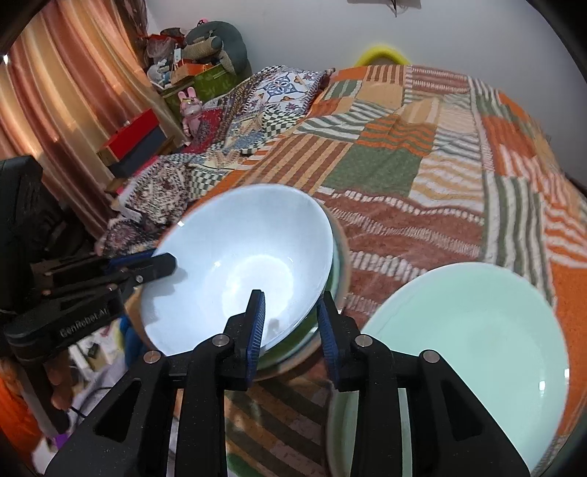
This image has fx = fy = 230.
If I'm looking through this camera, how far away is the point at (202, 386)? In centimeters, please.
5.4 cm.
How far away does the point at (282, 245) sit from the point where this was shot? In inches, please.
6.8 in.
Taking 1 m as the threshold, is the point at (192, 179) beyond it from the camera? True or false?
False.
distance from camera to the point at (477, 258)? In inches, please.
5.2 in.
